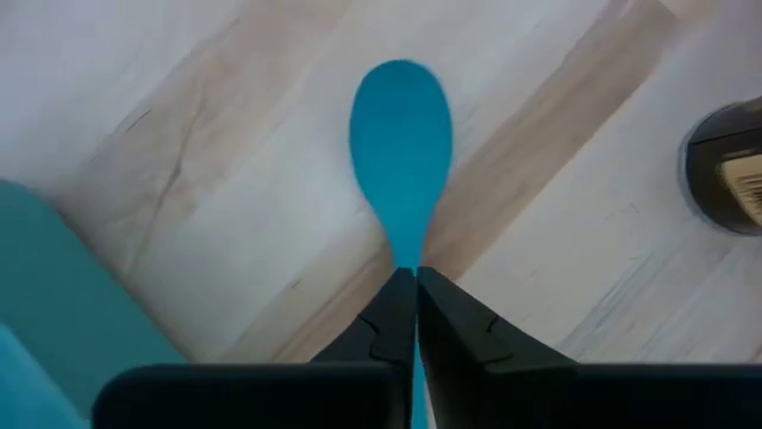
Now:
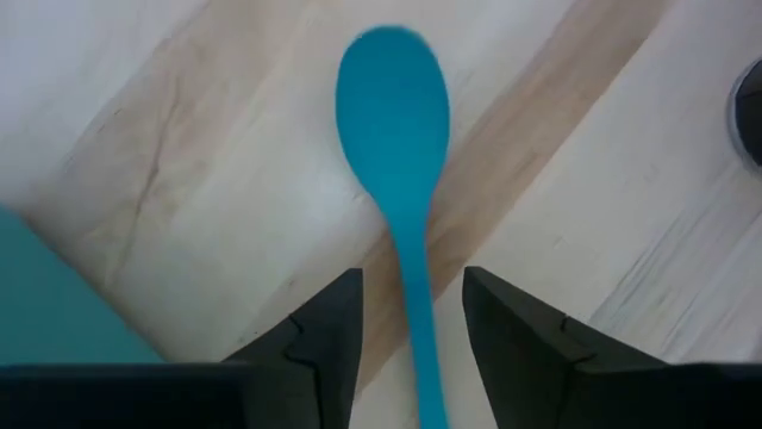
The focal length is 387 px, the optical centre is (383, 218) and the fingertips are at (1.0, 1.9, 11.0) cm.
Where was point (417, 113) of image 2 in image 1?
[424, 141]
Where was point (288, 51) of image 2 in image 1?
[309, 72]
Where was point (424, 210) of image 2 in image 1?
[423, 227]
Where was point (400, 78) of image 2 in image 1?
[412, 109]
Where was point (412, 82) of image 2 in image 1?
[422, 114]
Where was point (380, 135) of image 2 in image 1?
[389, 157]
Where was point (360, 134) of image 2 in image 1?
[370, 155]
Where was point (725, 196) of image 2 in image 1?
[693, 240]
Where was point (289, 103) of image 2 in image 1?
[307, 119]
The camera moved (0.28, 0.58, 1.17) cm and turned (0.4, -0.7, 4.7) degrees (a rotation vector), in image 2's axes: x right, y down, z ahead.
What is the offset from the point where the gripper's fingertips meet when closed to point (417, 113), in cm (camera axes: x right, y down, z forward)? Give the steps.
In image 1: (424, 141)
Lens distortion: small
With the camera's turn undone = (424, 141) rotated by (-0.4, 0.7, -4.7) degrees = (422, 140)
Disparity in y = 140 - 113 = 27 px
Pixels from centre = 140 - 218 = -78 px
Depth = (focal length · move down - pixels from centre · move ahead) / disparity = (387 · 0.58 - (-78) · 1.17) / 27 = (224.46 - (-91.26)) / 27 = 315.72 / 27 = 11.7 cm
Right of the camera = (x - centre x) · depth / focal length = (417 - 383) · 11.7 / 387 = 1.0 cm
Down from the camera = (y - centre y) · depth / focal length = (113 - 218) · 11.7 / 387 = -3.2 cm
Offset = (right, down, depth) - fingertips = (1.0, -3.2, 11.7) - (1.0, 1.9, 11.0) = (0.0, -5.1, 0.7) cm
If I closed now, would that point be between the fingertips? no
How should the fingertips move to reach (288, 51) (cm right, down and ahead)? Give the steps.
In image 1: (309, 72)
Lens distortion: small
With the camera's turn undone = (309, 72) rotated by (-0.4, 0.7, -4.7) degrees = (303, 82)
Disparity in y = 82 - 51 = 31 px
Pixels from centre = 82 - 218 = -136 px
Depth = (focal length · move down - pixels from centre · move ahead) / disparity = (387 · 0.58 - (-136) · 1.17) / 31 = (224.46 - (-159.12)) / 31 = 383.58 / 31 = 12.4 cm
Right of the camera = (x - centre x) · depth / focal length = (288 - 383) · 12.4 / 387 = -3.0 cm
Down from the camera = (y - centre y) · depth / focal length = (51 - 218) · 12.4 / 387 = -5.4 cm
Offset = (right, down, depth) - fingertips = (-3.0, -5.4, 12.4) - (1.0, 1.9, 11.0) = (-4.0, -7.3, 1.4) cm
If I closed now, would that point be between the fingertips? no
